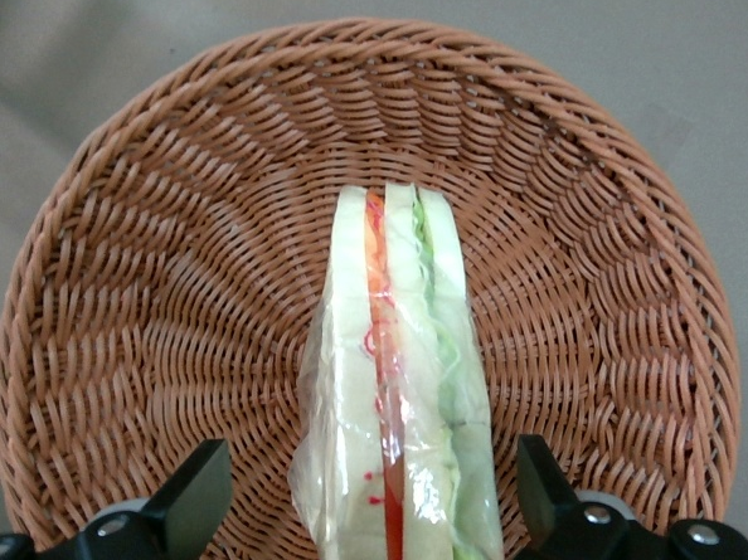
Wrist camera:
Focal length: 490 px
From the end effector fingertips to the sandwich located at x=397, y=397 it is 0.025 m.
